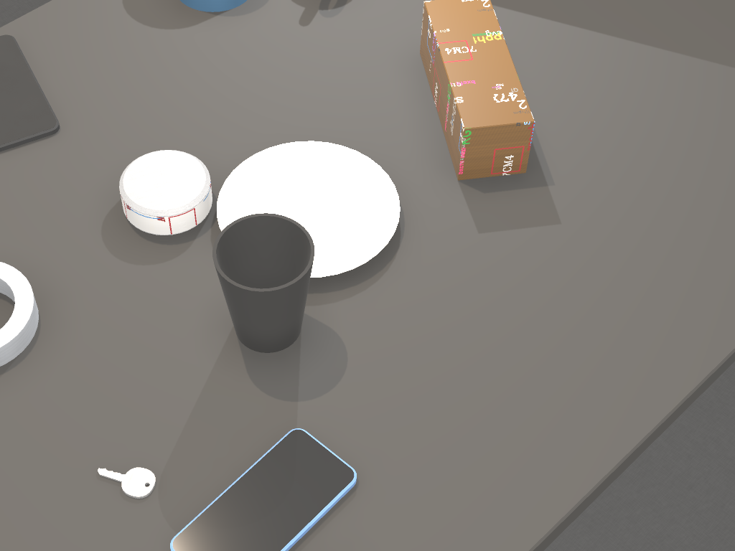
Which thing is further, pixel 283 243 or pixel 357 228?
pixel 357 228

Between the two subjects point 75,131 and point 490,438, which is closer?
point 490,438

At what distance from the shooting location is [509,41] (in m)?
1.350

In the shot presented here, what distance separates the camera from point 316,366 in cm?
107.6

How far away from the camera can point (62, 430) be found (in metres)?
1.029

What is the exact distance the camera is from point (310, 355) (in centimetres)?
108.2

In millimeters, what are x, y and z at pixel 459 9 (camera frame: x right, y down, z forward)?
(94, -272, 1270)

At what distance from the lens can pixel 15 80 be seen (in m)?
1.279

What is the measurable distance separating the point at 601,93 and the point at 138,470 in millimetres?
629

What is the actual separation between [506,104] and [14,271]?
1.578 feet

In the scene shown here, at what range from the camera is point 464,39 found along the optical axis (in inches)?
48.86

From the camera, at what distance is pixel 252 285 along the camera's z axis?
1.097 meters

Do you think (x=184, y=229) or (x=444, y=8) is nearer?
(x=184, y=229)

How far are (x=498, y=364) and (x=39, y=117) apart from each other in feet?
1.738

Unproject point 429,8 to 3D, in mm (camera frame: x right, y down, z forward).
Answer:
(64, -274, 1270)

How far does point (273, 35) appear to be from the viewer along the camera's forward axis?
52.98 inches

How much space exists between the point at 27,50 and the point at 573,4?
0.600 metres
